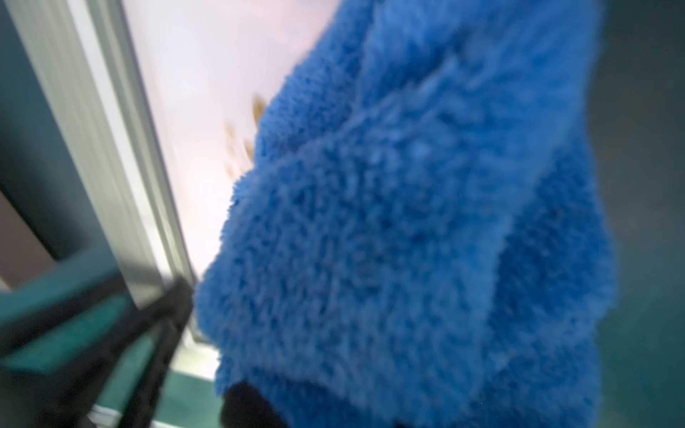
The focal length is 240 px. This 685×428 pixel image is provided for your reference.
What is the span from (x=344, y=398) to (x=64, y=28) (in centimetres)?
12.9

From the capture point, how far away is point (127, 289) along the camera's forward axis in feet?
0.40

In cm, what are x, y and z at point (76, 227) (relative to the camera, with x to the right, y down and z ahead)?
(-14.8, 0.9, 13.4)

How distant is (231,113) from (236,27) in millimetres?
24

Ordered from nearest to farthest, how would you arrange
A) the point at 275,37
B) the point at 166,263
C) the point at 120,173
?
the point at 275,37, the point at 120,173, the point at 166,263

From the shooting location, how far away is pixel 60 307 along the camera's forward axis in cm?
10.3

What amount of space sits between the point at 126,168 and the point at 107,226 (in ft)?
0.11

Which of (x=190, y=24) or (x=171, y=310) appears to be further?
(x=171, y=310)

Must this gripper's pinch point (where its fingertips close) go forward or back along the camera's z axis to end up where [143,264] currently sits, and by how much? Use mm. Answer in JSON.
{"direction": "forward", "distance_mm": 20}

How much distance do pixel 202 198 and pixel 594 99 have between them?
13.8cm

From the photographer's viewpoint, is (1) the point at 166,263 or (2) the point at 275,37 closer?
(2) the point at 275,37

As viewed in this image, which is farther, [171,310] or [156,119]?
[171,310]

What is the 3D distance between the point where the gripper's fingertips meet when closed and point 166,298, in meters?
0.08

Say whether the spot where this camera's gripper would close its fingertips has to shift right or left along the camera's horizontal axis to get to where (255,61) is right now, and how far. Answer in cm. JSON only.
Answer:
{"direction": "left", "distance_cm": 2.7}

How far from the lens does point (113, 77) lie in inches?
3.10

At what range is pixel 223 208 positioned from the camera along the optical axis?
10.2cm

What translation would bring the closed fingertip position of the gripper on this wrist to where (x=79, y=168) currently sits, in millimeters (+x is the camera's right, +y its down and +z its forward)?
(-105, -67, 0)

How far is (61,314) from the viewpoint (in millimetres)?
103

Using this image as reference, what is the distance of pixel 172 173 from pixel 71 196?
0.255ft

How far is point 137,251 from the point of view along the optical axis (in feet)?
0.37

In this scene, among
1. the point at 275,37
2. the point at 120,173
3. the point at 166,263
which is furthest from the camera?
the point at 166,263

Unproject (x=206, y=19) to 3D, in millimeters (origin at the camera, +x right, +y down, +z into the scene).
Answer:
(-40, -54, 72)

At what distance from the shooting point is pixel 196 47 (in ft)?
0.25

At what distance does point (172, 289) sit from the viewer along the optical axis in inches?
4.43

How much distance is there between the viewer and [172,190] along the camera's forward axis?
0.10 metres

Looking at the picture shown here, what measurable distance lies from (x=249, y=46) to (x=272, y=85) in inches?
0.45

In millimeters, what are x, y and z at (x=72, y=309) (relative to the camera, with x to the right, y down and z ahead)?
(-118, 40, 105)
